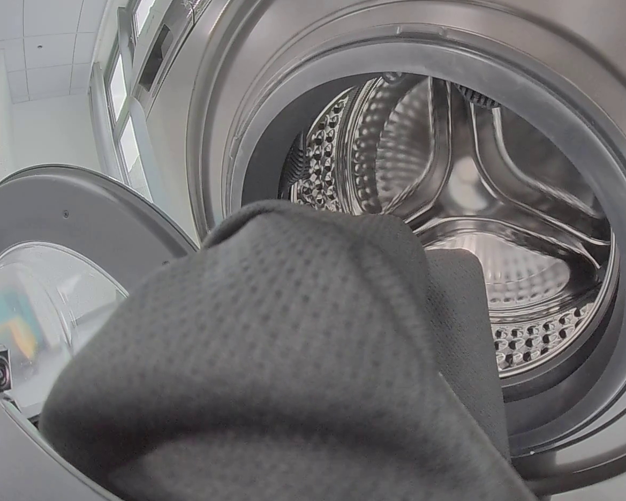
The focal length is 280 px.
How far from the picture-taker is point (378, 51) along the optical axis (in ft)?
0.353

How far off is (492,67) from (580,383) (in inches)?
7.91

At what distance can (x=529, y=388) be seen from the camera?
179 millimetres

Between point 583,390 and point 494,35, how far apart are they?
210 millimetres

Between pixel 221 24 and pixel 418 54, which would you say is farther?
pixel 221 24

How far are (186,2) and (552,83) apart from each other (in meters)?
0.291

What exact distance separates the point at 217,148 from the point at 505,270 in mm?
436

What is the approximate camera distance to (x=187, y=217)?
1.160 feet

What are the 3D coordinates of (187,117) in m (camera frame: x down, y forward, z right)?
(-0.128, 0.259, -0.135)

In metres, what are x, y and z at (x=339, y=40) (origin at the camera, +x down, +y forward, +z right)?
(-0.110, 0.121, 0.010)

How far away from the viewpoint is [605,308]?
130mm

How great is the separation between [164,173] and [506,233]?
1.650 feet

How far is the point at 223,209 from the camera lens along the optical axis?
28.5 cm

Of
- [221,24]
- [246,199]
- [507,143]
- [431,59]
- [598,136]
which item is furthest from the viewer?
[507,143]

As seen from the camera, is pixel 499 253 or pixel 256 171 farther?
pixel 499 253

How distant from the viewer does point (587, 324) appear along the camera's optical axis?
148mm

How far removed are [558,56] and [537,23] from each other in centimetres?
1.7

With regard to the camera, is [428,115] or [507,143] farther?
[428,115]

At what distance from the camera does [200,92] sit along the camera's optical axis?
0.228 m

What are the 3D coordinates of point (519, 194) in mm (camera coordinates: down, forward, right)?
(-68, 315, 287)

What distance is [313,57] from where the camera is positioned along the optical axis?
0.136 metres

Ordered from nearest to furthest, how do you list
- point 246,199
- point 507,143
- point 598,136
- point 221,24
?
1. point 598,136
2. point 221,24
3. point 246,199
4. point 507,143

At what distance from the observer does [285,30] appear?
0.144 m
